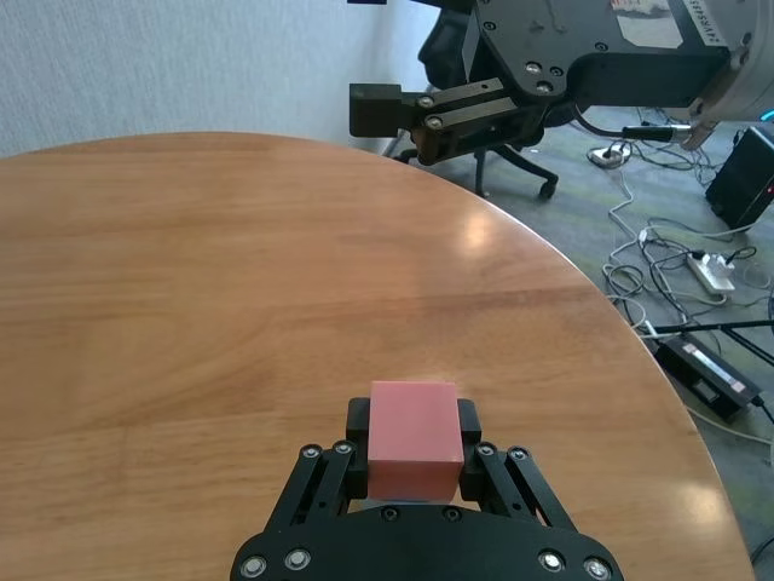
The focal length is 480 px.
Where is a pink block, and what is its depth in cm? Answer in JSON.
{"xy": [415, 441], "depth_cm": 14.7}
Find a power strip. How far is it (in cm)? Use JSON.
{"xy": [710, 269], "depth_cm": 144.8}
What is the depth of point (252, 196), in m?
0.385
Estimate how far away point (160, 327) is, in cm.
28.6
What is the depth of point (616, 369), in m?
0.295
